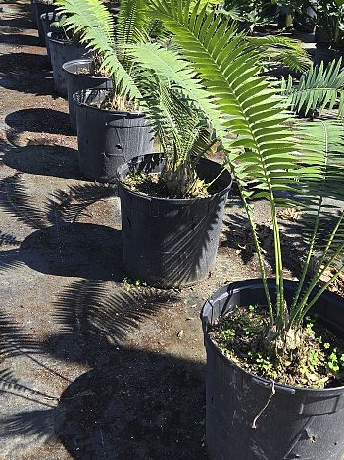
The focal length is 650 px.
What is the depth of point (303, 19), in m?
7.805
